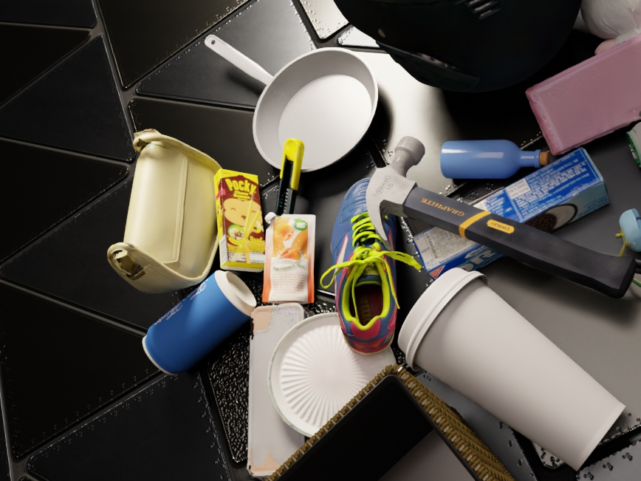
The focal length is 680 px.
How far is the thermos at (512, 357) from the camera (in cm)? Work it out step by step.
Edges: (417, 298), (610, 428)
Physical size across the view ~ 24.6 cm
Size in pixels = sqrt((610 - 417)**2 + (428 - 298)**2) = 233 px
Depth = focal length * physical size / size in pixels = 680 * 24.6 / 233 = 71.8 cm
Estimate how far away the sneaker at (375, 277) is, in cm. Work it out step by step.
Edges: (367, 178), (363, 354)
Physical size across the view ~ 21.5 cm
Size in pixels = sqrt((367 - 363)**2 + (354 - 178)**2) = 176 px
Depth = focal length * physical size / size in pixels = 680 * 21.5 / 176 = 83.1 cm
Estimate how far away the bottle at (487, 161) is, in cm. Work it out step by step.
Edges: (439, 159), (548, 159)
Physical size across the view ~ 13.5 cm
Size in pixels = 548 - 439 = 109 px
Depth = focal length * physical size / size in pixels = 680 * 13.5 / 109 = 84.2 cm
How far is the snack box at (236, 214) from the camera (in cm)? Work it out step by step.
Edges: (236, 171), (243, 271)
Physical size across the view ~ 14.2 cm
Size in pixels = sqrt((243 - 236)**2 + (271 - 171)**2) = 100 px
Depth = focal length * physical size / size in pixels = 680 * 14.2 / 100 = 96.6 cm
